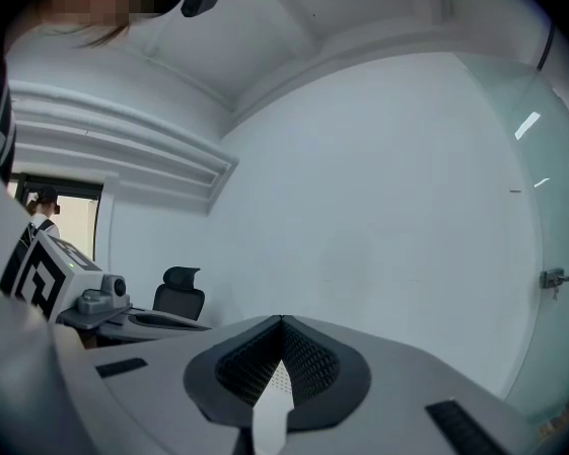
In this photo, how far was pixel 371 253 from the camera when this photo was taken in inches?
26.58

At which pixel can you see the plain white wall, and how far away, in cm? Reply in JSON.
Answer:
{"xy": [367, 197], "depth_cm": 71.5}

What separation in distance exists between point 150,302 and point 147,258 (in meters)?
0.389

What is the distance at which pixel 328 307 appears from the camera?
0.754 meters

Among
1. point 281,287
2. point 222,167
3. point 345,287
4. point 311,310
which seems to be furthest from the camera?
point 222,167

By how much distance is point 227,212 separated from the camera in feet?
4.361

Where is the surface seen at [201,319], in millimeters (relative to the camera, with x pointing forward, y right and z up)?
(1489, -978, -1068)

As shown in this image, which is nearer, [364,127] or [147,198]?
[364,127]

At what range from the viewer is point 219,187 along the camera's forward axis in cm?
145.6

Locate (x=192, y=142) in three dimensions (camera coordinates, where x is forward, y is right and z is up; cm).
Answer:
(97.7, -68.4, 64.4)

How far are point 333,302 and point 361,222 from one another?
445 millimetres

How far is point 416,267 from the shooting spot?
55.2 cm

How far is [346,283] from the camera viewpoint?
0.722 m

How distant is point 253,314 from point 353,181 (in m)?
1.121

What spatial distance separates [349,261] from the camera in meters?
0.729

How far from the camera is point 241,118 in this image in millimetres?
1624

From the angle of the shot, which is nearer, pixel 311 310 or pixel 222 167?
pixel 311 310

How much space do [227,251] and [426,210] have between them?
1380mm
